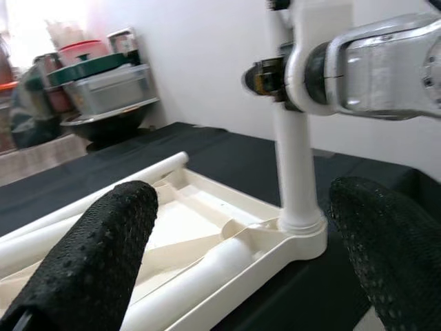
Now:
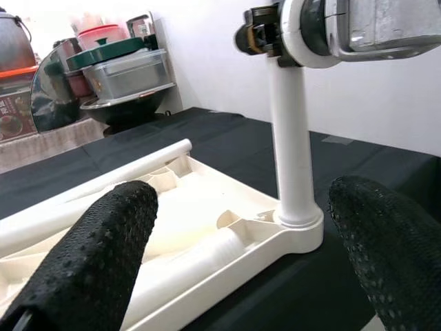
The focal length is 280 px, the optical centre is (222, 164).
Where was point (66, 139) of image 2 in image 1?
[46, 156]
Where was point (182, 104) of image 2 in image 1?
[165, 119]
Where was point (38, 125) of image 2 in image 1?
[17, 142]
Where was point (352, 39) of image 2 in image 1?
moved
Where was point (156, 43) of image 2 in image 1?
[139, 58]
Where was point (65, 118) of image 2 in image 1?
[45, 134]
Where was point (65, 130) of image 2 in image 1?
[45, 147]
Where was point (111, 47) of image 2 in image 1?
[94, 63]
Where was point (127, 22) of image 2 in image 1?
[109, 38]
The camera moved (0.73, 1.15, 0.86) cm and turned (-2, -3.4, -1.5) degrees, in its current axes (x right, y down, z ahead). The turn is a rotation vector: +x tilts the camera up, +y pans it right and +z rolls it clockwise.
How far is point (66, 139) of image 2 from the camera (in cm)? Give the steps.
In image 1: (46, 156)
Lens distortion: small
Without the rotation = (46, 156) rotated by (2, 3.4, 1.5) degrees = (68, 142)
Shift in y = 142 - 139 = 3 px, too small to triangulate
Depth ≈ 111.2 cm
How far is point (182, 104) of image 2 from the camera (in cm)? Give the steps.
In image 1: (165, 119)
Lens distortion: small
Without the rotation = (165, 119) rotated by (2, 3.4, 1.5) degrees = (183, 108)
Shift in y = 108 - 104 = 4 px, too small to triangulate
Depth ≈ 102.0 cm
